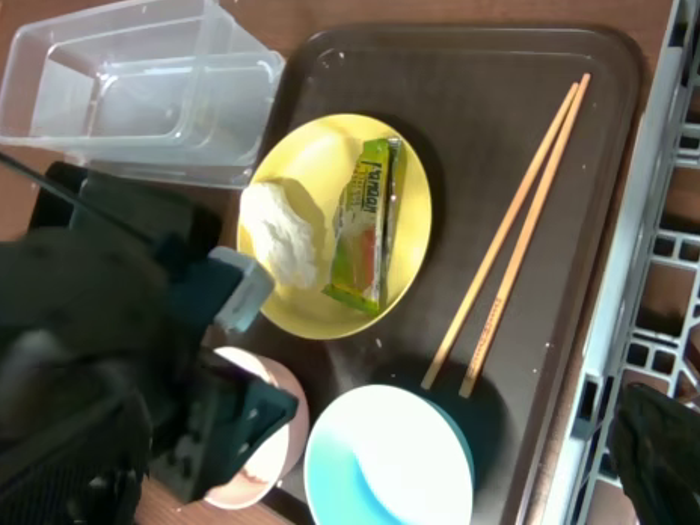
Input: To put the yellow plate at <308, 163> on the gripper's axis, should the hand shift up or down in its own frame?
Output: Move the gripper down.
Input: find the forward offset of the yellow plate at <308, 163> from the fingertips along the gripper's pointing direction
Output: 35.8 cm.
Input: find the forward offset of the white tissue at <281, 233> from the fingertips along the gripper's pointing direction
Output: 30.7 cm.
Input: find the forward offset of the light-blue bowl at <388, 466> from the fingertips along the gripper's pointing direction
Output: 18.6 cm.
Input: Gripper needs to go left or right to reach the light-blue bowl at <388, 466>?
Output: That's right.
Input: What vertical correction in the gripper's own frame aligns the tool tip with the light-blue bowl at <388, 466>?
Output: Move the gripper 21.9 cm down.
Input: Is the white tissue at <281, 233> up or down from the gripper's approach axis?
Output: Move down.
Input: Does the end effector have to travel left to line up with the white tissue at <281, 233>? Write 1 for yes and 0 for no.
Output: 1
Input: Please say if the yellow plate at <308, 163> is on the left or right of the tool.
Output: From what I can see, left.
